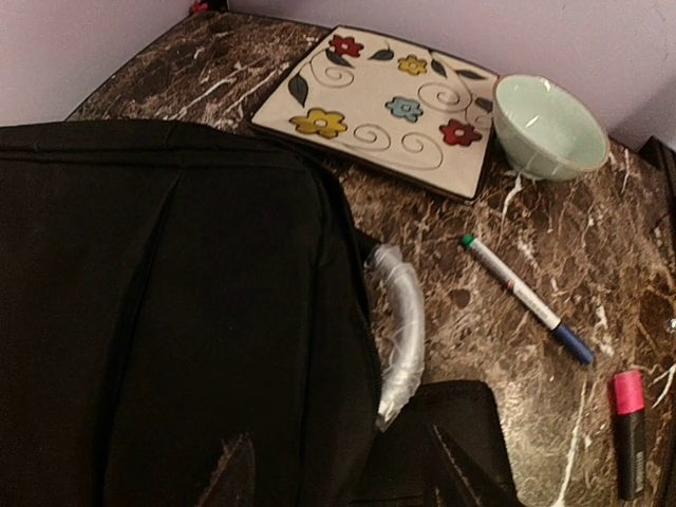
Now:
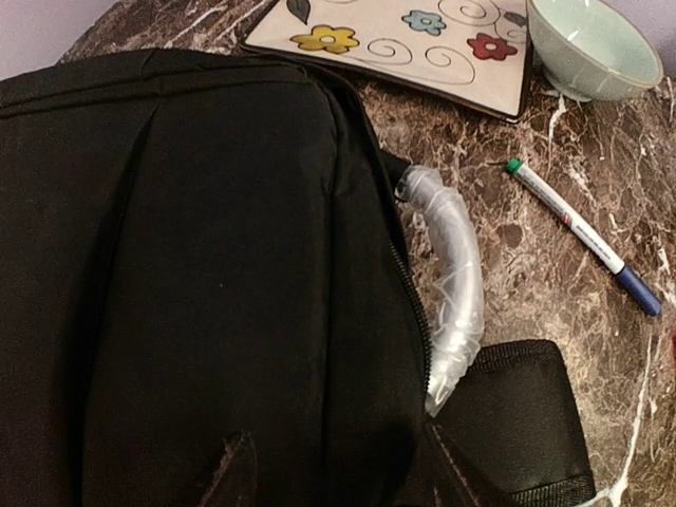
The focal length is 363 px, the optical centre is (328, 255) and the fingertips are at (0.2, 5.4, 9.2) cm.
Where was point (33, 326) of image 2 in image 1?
[73, 348]
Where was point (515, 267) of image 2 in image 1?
[463, 324]
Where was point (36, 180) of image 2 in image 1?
[75, 226]
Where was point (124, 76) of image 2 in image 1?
[149, 144]
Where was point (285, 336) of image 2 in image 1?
[277, 367]
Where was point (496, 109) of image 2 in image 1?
[456, 192]
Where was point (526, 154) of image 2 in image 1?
[480, 229]
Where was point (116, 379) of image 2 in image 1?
[144, 394]
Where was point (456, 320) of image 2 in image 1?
[402, 362]
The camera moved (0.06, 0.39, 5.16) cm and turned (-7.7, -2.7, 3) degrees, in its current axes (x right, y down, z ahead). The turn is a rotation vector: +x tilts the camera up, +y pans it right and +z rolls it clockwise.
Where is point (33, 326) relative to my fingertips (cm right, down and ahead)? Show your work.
In image 1: (73, 348)
Lens distortion: too large to triangulate
Depth by eye ≈ 12.2 cm
Right of the camera ≈ -13.2 cm
Down from the camera ≈ 3.2 cm
Offset = (right, down, depth) - fingertips = (-13.2, 3.2, 12.2) - (0.2, 5.4, 9.2) = (-13.4, -2.2, 3.0) cm
If I closed now, would that point be between the fingertips? no
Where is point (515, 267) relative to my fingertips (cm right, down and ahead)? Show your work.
In image 1: (463, 324)
Lens distortion: too large to triangulate
Depth by eye ≈ 18.7 cm
Right of the camera ≈ 10.6 cm
Down from the camera ≈ 0.7 cm
Offset = (right, down, depth) - fingertips = (10.6, 0.7, 18.7) - (0.2, 5.4, 9.2) = (10.4, -4.7, 9.5) cm
If I closed now, would that point be between the fingertips? no
